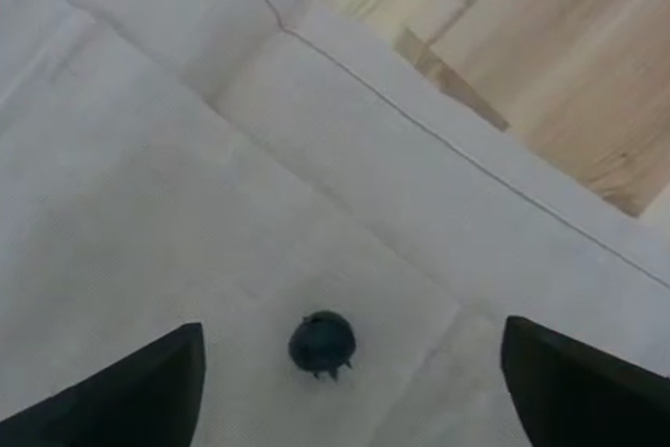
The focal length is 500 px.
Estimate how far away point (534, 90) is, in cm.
14.2
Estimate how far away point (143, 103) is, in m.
0.123
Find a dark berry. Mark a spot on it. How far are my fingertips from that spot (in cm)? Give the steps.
Where the fingertips would meet: pixel (351, 342), depth: about 11.0 cm
Dark berry: pixel (323, 343), depth: about 11.9 cm
Ahead = object depth - fingertip depth = 11.9 - 11.0 = 0.9 cm
Right of the fingertips: about -0.6 cm
Down from the fingertips: about 0.2 cm
Distance = sqrt(ahead^2 + right^2 + down^2) = sqrt(0.9^2 + (-0.6)^2 + 0.2^2) = 1.1 cm
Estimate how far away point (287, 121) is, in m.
0.129
